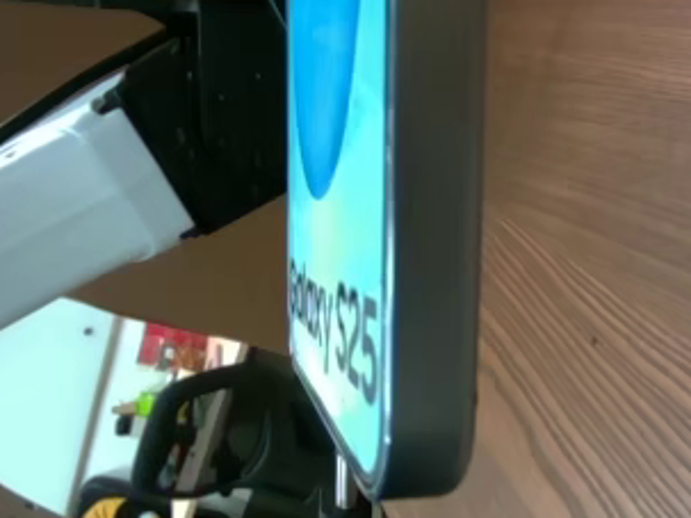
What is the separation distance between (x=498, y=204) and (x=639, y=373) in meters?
0.239

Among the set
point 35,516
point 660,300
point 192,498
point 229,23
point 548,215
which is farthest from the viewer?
point 192,498

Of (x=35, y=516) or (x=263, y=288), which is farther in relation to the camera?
(x=263, y=288)

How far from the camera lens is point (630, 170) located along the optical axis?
18.55 inches

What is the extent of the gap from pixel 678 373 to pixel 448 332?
37.5cm

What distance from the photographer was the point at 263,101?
24.2 centimetres

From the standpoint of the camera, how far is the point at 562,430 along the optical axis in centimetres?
46.4

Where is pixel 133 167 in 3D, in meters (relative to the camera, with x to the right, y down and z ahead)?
(-0.071, -0.030, 0.249)

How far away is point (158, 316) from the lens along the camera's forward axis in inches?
34.52

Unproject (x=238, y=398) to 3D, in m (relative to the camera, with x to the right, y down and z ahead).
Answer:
(-0.305, 0.400, 2.094)

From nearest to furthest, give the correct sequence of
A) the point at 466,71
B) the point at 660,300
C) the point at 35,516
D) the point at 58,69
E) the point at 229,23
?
the point at 466,71
the point at 229,23
the point at 35,516
the point at 660,300
the point at 58,69

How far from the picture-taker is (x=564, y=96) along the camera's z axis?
570 mm

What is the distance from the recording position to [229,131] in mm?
244

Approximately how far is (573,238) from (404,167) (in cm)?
48.1

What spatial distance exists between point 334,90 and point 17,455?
2903 millimetres

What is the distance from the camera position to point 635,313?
1.418 feet

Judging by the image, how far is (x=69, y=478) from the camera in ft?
8.749

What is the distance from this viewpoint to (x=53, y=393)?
261.8 cm

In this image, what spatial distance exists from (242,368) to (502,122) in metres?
1.522

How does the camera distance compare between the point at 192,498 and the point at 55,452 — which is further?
the point at 55,452

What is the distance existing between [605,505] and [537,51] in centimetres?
38.4

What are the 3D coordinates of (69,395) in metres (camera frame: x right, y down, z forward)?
(-0.994, 0.496, 2.629)

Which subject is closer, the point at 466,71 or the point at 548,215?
the point at 466,71
